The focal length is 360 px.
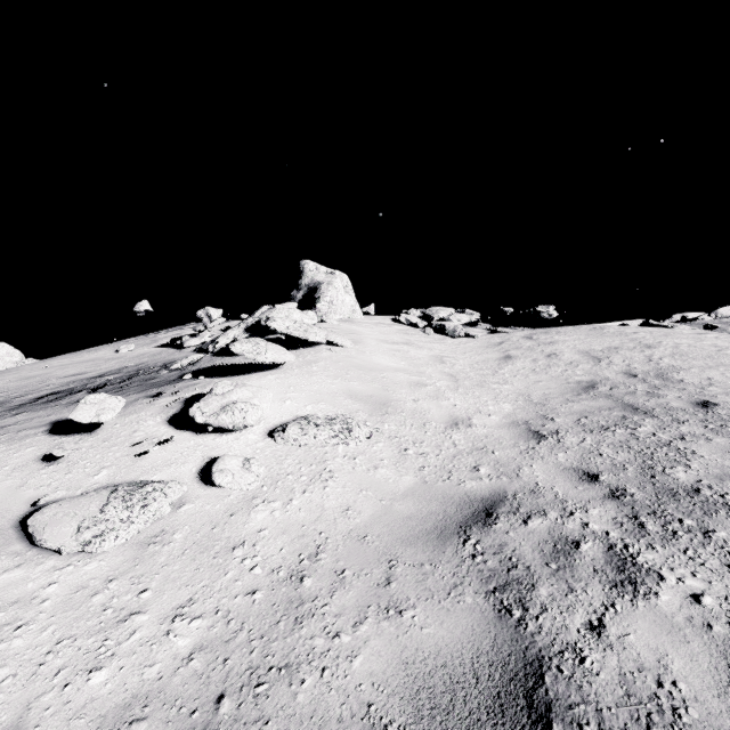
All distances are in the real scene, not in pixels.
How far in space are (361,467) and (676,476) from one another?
125 inches

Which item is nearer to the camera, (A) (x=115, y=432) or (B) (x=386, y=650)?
(B) (x=386, y=650)

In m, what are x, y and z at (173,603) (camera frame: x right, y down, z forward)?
(-1.30, 1.63, 2.48)

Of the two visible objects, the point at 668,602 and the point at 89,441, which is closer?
the point at 668,602

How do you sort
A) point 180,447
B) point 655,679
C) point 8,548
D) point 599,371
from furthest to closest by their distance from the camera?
point 599,371, point 180,447, point 8,548, point 655,679

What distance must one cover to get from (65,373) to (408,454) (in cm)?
952

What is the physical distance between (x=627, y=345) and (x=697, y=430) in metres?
6.89

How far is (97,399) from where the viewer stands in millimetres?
4398

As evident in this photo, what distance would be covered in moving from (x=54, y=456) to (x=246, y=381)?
2684mm

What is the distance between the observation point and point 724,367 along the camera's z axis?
27.5 ft

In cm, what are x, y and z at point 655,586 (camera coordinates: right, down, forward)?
(181, 138, 227)

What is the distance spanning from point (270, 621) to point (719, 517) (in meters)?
3.50

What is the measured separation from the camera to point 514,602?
7.39 ft

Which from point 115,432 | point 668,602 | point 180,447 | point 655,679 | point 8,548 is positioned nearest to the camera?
point 655,679

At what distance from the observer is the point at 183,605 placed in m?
2.47

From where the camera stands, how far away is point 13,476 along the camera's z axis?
3.84 m

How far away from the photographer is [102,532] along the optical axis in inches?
116

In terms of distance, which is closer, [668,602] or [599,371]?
[668,602]

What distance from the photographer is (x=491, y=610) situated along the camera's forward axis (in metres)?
2.21

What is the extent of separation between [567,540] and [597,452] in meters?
2.02

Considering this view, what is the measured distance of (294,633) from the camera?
219 cm

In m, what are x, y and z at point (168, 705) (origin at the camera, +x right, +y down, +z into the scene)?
(-1.00, 1.73, 1.85)

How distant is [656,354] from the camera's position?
968 centimetres
